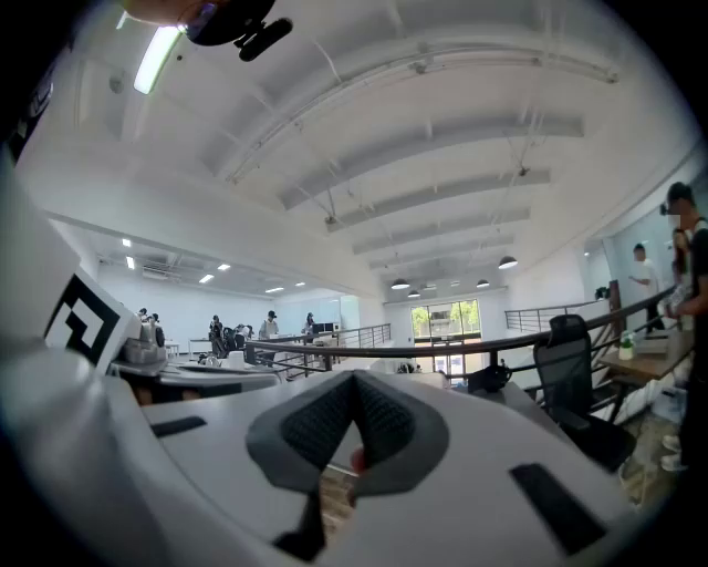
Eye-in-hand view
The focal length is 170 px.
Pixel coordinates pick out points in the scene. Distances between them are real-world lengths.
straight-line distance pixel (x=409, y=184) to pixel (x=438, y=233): 199.0 centimetres
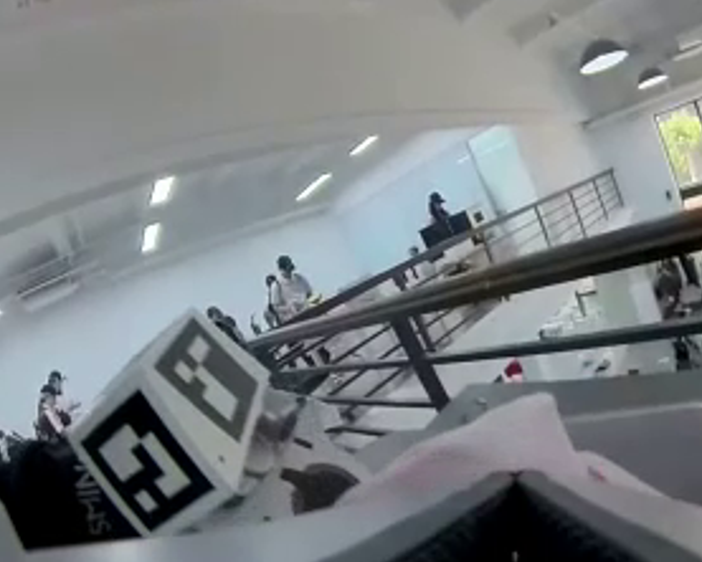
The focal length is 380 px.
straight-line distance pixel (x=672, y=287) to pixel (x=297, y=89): 675.7 centimetres
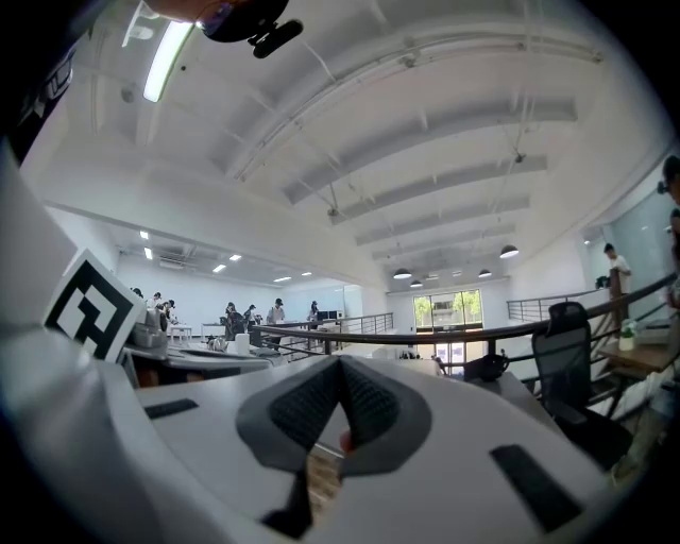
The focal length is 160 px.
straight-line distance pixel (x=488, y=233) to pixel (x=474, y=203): 157.5 centimetres
